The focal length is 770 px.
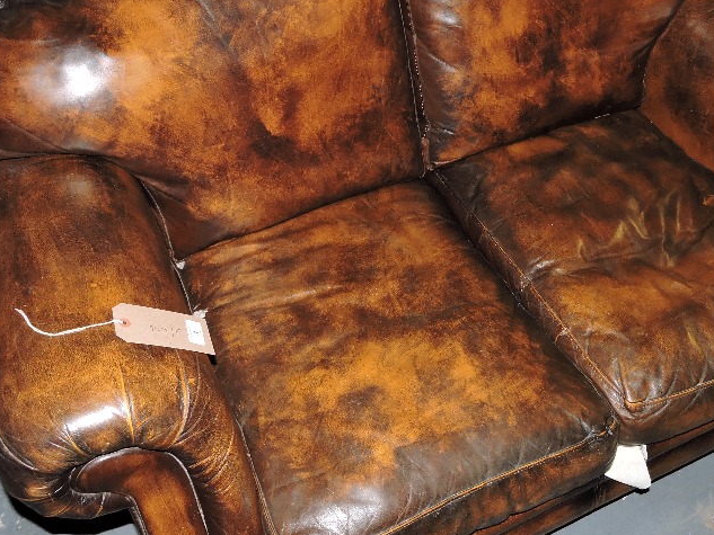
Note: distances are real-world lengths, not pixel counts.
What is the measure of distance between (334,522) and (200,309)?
0.46 metres

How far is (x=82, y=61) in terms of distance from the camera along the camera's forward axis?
1193 mm

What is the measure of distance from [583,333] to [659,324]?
0.13 metres

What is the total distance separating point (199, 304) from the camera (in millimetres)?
1361

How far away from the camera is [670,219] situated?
1.46 m

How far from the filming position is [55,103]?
1.19 m

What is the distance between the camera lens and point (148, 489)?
1045 millimetres

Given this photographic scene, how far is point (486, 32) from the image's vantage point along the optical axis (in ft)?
4.73

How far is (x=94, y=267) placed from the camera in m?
1.08

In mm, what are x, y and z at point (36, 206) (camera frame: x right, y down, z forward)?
(-473, -91, 1153)

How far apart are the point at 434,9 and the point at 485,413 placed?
2.44 ft

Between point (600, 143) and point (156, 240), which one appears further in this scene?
point (600, 143)

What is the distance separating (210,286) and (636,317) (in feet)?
2.43

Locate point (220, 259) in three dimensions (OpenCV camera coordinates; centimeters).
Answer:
(-25, -2, 141)

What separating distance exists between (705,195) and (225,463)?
3.53 ft

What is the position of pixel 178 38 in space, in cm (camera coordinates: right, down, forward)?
(-29, -37, 124)

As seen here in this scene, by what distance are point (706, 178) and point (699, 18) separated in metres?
0.34

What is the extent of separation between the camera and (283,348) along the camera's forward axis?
1.25m

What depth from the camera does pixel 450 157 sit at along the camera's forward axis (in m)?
1.57

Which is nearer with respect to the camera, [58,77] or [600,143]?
[58,77]
